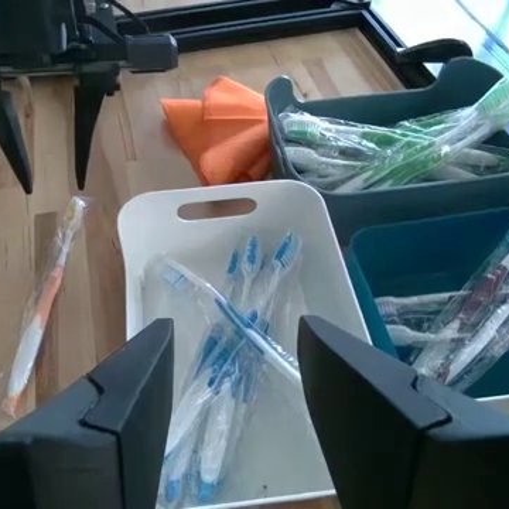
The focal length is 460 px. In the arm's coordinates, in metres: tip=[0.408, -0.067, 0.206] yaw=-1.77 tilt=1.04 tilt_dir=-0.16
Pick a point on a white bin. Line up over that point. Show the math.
White bin: at (280, 474)
Spot straight below the gripper: (240, 503)
Error right in the picture ≈ 0.025 m
Error up in the picture ≈ 0.014 m
Picture right, in the arm's axes = (cos(yaw), sin(yaw)) = (cos(-1.77), sin(-1.77)) = (-0.198, -0.980)
Picture up, in the arm's axes = (-sin(yaw), cos(yaw)) = (0.980, -0.198)
Move = error right × picture right + error up × picture up = 0.025 × (-0.198, -0.980) + 0.014 × (0.980, -0.198) = (0.009, -0.027) m
Goal = tip + move = (0.408, -0.067) + (0.009, -0.027) = (0.417, -0.094) m
Length of the move = √(0.009² + (-0.027)²) = 0.028 m
Lined up before the move (within 0.02 m)? 0.028 ≥ 0.02, so no
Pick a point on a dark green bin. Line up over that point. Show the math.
Dark green bin: at (371, 207)
Spot straight below the gripper: (240, 503)
Error right in the picture ≈ 0.098 m
Error up in the picture ≈ 0.169 m
Picture right, in the arm's axes = (cos(yaw), sin(yaw)) = (cos(-1.77), sin(-1.77)) = (-0.198, -0.980)
Picture up, in the arm's axes = (-sin(yaw), cos(yaw)) = (0.980, -0.198)
Move = error right × picture right + error up × picture up = 0.098 × (-0.198, -0.980) + 0.169 × (0.980, -0.198) = (0.146, -0.130) m
Goal = tip + move = (0.408, -0.067) + (0.146, -0.130) = (0.554, -0.197) m
Length of the move = √(0.146² + (-0.130)²) = 0.195 m
Lined up before the move (within 0.02 m)? 0.195 ≥ 0.02, so no
